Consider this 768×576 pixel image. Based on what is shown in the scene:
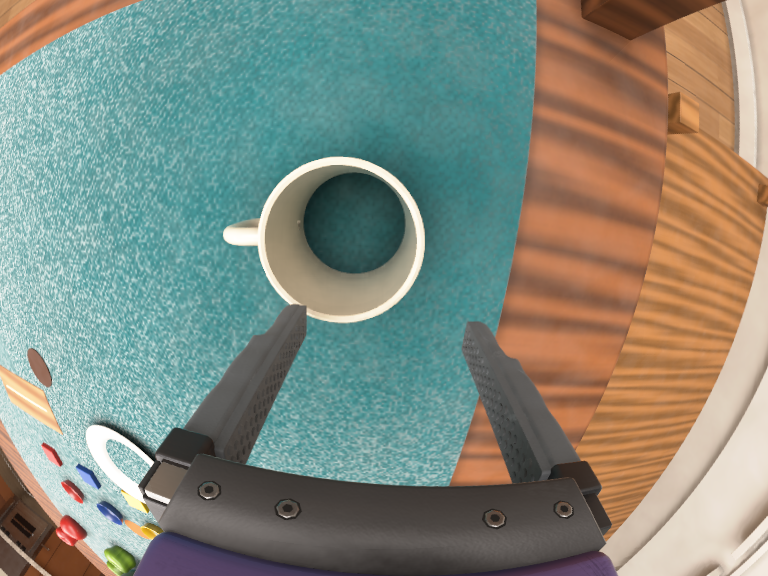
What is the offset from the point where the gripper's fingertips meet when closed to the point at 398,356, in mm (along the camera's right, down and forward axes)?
(11, 39, 116)

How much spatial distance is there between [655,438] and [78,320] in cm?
129.2

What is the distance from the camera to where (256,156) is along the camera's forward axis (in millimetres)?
231

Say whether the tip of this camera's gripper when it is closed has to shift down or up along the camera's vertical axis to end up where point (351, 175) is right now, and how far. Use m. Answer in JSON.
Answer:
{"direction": "up", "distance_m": 0.104}

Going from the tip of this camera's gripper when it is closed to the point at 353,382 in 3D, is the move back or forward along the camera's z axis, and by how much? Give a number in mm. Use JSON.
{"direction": "forward", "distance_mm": 125}

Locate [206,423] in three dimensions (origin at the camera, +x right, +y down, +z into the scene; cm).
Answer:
(-4.7, 3.6, 7.5)

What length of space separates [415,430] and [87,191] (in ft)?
1.38

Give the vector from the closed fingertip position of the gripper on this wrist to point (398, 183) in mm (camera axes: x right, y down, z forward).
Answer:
(6, -73, -6)

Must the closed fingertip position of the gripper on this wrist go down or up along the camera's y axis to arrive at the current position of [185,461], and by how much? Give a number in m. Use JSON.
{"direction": "down", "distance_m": 0.019}

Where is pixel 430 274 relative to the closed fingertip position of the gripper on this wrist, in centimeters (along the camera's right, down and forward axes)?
(3.5, -3.1, 9.2)

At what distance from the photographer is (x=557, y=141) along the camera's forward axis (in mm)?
232

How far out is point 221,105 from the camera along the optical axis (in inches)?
8.52

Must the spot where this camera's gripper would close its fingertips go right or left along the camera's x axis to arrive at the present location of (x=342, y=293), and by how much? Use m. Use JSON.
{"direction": "left", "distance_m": 0.028}

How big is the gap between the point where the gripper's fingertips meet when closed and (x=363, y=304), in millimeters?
34

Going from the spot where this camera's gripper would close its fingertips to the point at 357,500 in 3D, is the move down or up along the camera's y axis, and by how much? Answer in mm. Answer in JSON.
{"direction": "down", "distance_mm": 18}

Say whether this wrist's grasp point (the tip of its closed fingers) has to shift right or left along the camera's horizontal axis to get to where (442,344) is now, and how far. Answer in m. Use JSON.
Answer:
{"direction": "right", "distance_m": 0.049}

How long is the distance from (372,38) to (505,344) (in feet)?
0.93

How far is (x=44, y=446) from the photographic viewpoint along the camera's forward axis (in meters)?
0.37

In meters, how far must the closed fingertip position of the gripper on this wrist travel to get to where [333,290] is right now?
0.07

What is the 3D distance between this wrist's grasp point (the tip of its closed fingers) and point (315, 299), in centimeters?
5.4
